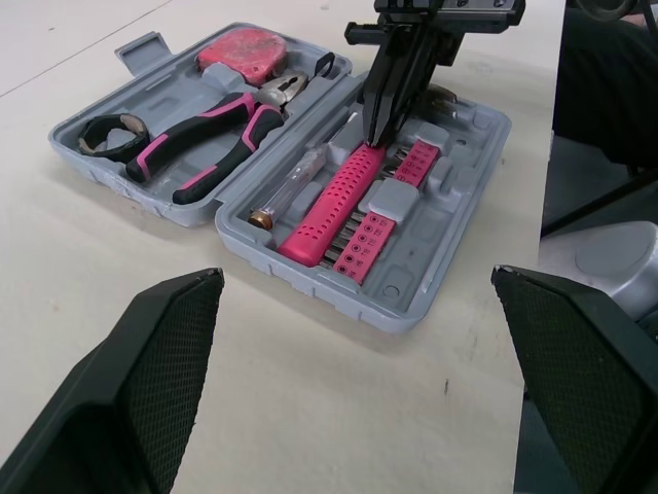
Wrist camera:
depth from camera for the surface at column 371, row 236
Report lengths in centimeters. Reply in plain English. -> The estimated depth of the surface at column 371, row 236 from the camera is 20.9 centimeters.
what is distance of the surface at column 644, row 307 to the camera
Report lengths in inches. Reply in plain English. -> In camera coordinates, the surface at column 644, row 307 has a depth of 11.7 inches.
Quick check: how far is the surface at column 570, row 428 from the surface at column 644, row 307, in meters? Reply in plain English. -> The distance separating the surface at column 570, row 428 and the surface at column 644, row 307 is roughly 0.298 meters.
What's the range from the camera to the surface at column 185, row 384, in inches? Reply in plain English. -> From the lens, the surface at column 185, row 384 is about 3.0 inches away.
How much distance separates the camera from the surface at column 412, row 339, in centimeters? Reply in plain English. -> The surface at column 412, row 339 is at a depth of 18.8 centimeters.
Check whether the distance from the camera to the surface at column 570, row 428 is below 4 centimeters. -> no
